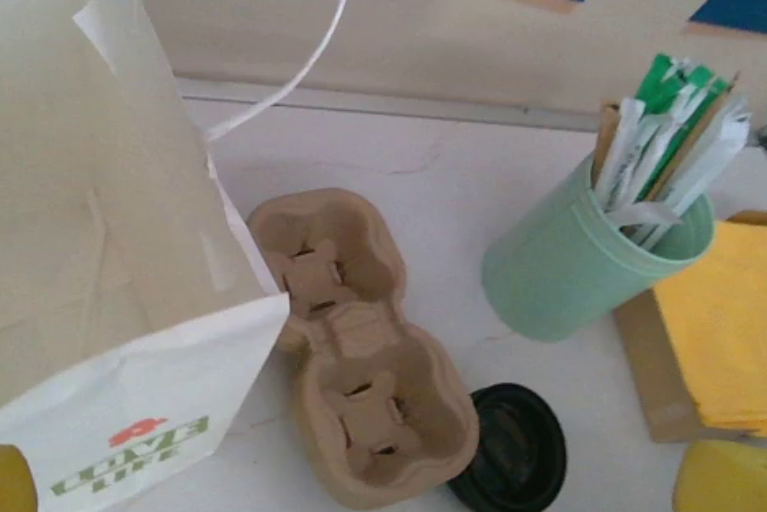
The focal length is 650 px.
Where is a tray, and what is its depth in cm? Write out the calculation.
Position in the image: (350, 370)
Edges: (316, 190), (410, 497)
Size in pixels = sqrt((410 - 316)^2 + (497 - 190)^2) = 321 px
True size ≈ 21.1 cm
Distance from the camera = focal length * true size / size in pixels = 650 * 21.1 / 321 = 42.7 cm
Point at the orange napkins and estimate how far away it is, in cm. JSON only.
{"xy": [759, 339], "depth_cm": 57.6}
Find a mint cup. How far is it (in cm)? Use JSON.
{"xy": [587, 275], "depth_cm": 46.2}
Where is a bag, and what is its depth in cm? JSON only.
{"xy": [0, 174], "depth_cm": 40.0}
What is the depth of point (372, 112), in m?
0.629
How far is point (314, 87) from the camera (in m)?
0.638
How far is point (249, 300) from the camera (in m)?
0.224
